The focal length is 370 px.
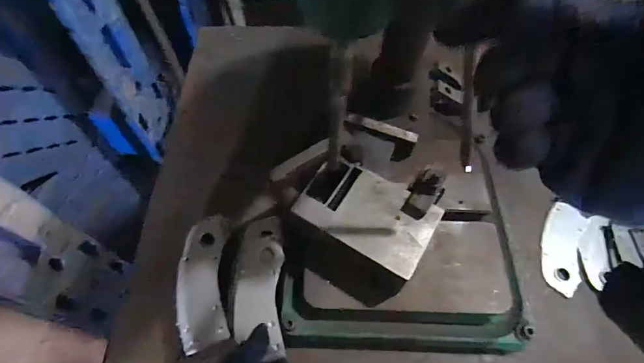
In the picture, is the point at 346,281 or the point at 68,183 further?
the point at 68,183

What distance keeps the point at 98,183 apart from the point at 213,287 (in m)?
0.571

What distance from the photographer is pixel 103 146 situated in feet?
2.921

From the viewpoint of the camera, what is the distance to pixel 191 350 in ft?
1.636

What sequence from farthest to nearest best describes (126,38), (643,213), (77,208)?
1. (77,208)
2. (126,38)
3. (643,213)

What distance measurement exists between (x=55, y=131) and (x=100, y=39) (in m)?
0.221

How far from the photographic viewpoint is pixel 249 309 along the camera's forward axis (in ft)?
1.710

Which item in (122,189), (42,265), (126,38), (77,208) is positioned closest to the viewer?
(42,265)

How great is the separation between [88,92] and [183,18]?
1.284ft

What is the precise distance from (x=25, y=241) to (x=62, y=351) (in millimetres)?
501

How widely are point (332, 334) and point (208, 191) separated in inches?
14.42

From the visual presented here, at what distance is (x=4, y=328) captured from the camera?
0.734 meters

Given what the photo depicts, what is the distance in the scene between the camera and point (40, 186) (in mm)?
743

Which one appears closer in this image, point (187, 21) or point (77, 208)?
point (77, 208)

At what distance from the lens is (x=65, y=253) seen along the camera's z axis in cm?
65.3

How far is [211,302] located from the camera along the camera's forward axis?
20.30 inches

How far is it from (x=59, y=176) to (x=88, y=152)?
0.088 meters

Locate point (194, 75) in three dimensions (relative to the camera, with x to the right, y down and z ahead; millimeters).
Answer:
(-291, -242, 823)

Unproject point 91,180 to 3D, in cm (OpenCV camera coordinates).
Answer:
(-56.2, -0.3, 87.8)

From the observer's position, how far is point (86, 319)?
2.435ft

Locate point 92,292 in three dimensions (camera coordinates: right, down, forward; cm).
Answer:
(-46.8, 22.7, 73.9)

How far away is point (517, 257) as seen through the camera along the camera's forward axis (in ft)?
2.142

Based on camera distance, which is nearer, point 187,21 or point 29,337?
point 29,337
